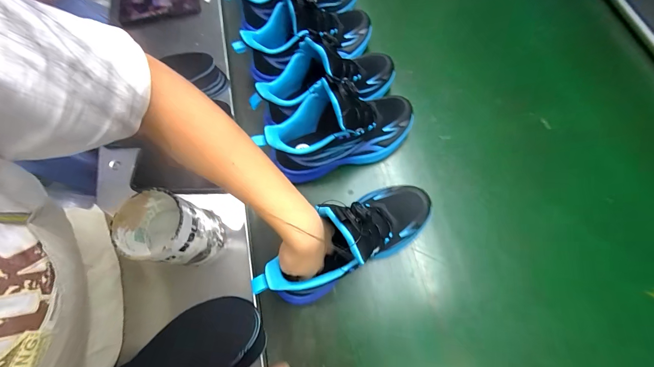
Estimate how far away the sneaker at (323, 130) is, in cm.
42.6
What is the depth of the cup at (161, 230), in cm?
36.8
